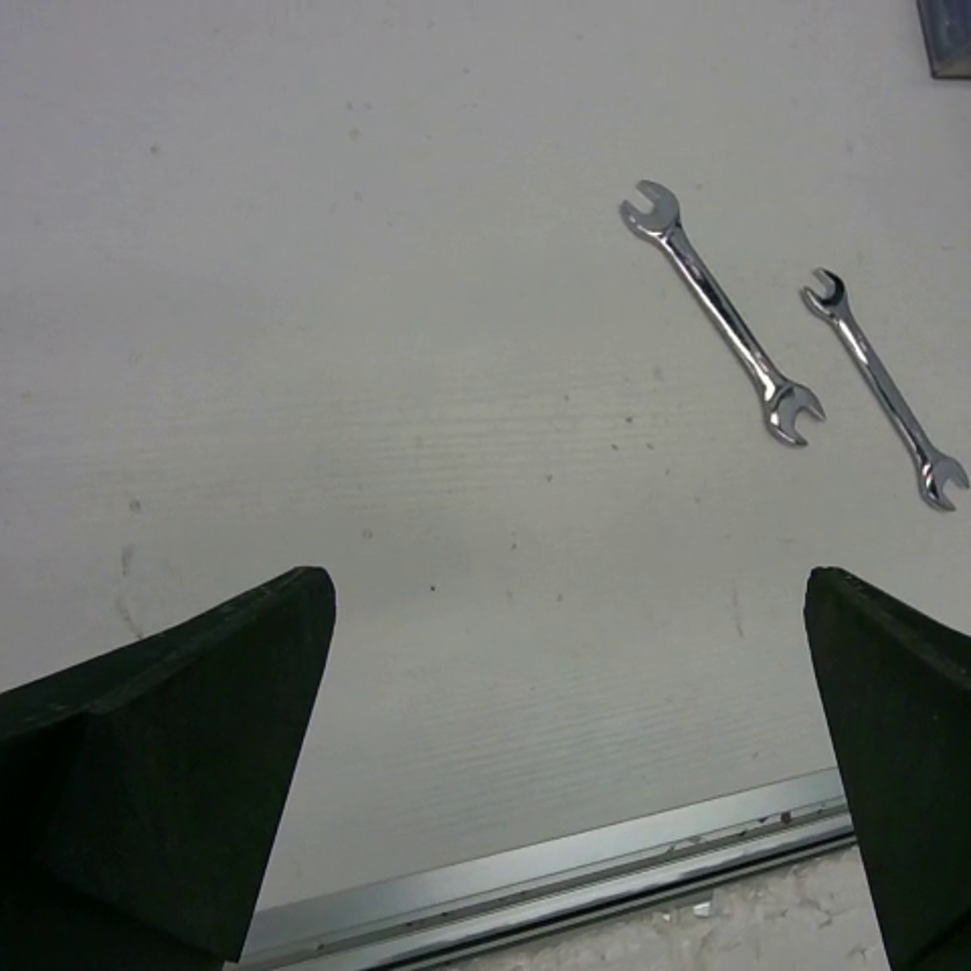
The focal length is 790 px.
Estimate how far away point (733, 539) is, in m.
0.39
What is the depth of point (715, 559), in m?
0.38
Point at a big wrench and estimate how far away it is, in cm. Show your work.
Position in the image: (783, 399)
Edge pixels: (650, 211), (796, 418)
Span in the image = sqrt((796 - 650)^2 + (418 - 211)^2) = 253 px
Actual span: about 12.6 cm
Depth = focal length * actual span / span in the image = 790 * 12.6 / 253 = 39.3 cm
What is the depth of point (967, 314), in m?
0.44
